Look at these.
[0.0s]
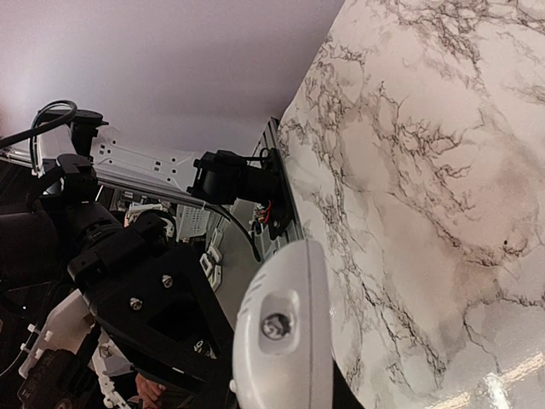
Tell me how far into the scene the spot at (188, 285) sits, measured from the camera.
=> The spot at (188, 285) appears at a camera distance of 15.0 cm.
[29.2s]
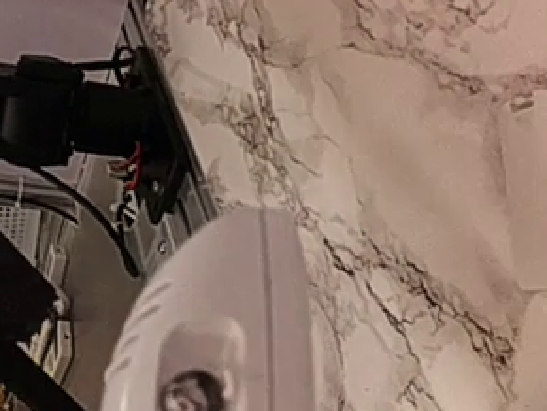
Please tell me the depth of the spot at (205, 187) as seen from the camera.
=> From where the picture was taken, the spot at (205, 187) is about 45.0 cm away.
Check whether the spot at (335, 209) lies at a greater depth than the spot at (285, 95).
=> no
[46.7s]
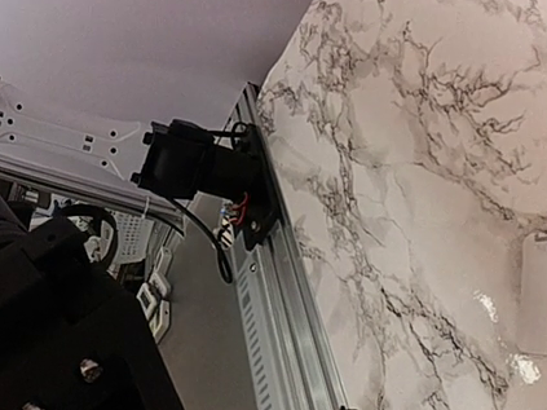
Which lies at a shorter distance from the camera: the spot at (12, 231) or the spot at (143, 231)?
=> In the depth comparison of the spot at (12, 231) and the spot at (143, 231), the closer one is the spot at (12, 231).
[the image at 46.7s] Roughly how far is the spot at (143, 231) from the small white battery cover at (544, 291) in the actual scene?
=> The distance of the spot at (143, 231) from the small white battery cover at (544, 291) is about 95.6 cm.
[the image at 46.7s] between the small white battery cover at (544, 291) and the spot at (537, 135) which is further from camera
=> For the small white battery cover at (544, 291) versus the spot at (537, 135), the deeper object is the spot at (537, 135).
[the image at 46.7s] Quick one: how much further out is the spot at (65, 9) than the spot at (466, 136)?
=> The extra depth of the spot at (65, 9) over the spot at (466, 136) is 29.8 cm.
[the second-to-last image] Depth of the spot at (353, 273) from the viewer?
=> Seen from the camera, the spot at (353, 273) lies at a depth of 28.7 cm.
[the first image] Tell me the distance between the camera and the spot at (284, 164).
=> The image puts the spot at (284, 164) at a depth of 53.5 cm.
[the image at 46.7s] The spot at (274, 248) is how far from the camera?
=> Relative to the camera, the spot at (274, 248) sits at a depth of 47.2 cm.
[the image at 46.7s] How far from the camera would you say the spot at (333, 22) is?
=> In camera coordinates, the spot at (333, 22) has a depth of 49.1 cm.
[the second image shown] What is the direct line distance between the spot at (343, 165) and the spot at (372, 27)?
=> The actual distance between the spot at (343, 165) and the spot at (372, 27) is close to 6.5 cm.
